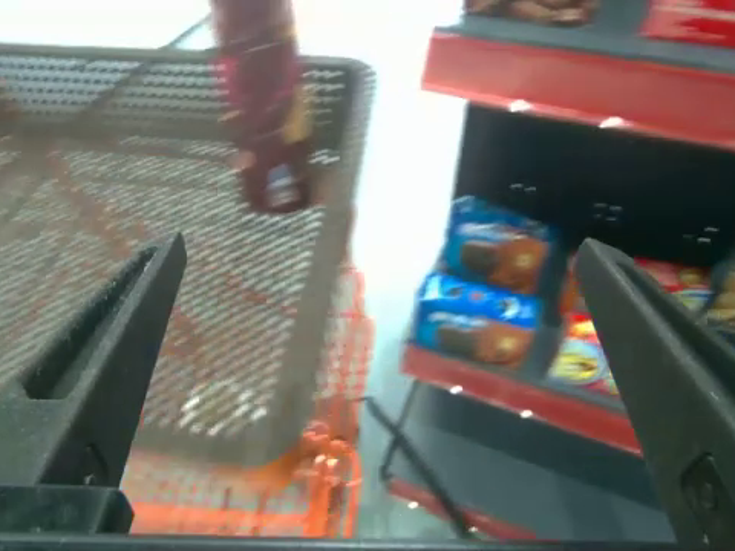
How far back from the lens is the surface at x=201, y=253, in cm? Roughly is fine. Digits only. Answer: 40
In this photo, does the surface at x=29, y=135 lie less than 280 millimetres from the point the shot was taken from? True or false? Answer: False.
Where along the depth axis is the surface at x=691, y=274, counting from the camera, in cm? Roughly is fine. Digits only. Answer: 65
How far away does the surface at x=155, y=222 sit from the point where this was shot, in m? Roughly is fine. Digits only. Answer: 0.42
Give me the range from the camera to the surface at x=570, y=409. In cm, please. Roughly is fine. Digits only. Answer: 65
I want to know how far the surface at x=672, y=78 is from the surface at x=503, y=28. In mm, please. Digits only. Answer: 112
